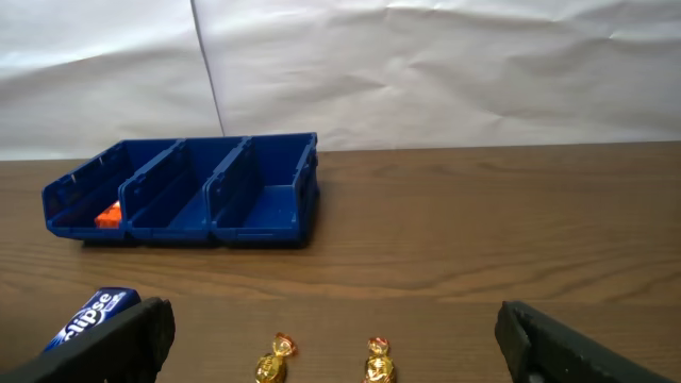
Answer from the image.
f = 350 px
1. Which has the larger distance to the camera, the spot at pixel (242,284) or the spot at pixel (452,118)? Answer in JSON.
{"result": "spot at pixel (452,118)"}
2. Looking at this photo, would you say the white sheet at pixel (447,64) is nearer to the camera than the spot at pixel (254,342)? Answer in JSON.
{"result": false}
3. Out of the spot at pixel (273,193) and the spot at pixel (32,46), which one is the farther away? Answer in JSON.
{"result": "spot at pixel (32,46)"}
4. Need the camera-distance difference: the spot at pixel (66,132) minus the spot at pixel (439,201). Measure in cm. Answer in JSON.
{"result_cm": 21}
